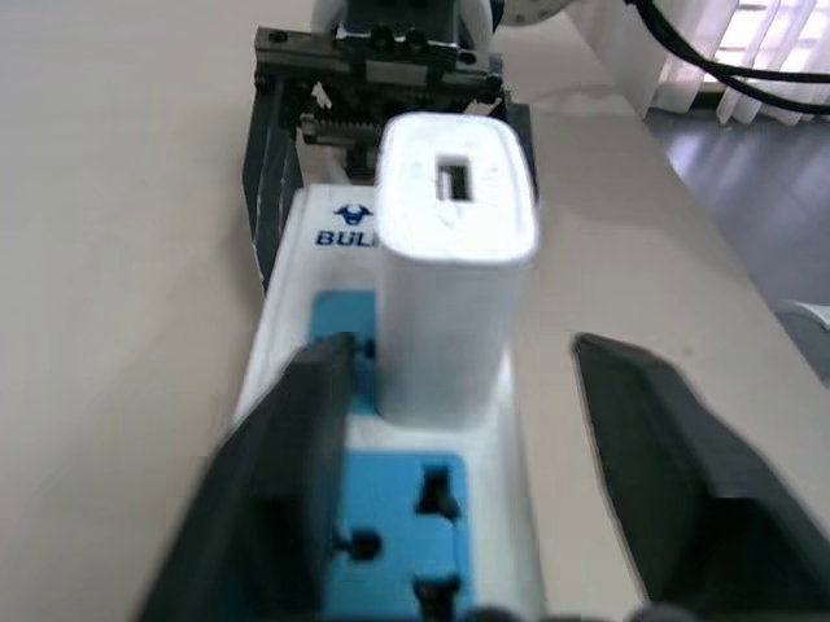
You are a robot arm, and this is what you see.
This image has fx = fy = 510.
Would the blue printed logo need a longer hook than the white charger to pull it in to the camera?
yes
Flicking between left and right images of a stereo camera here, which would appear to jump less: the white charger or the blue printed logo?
the blue printed logo
